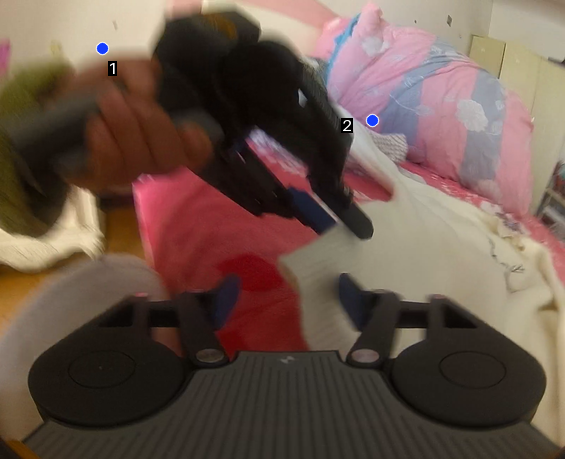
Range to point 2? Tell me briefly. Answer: 79.8 centimeters, roughly.
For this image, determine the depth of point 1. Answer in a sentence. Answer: The camera is 62.8 centimeters from point 1.
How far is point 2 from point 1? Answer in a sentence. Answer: My estimate is 100.3 centimeters.
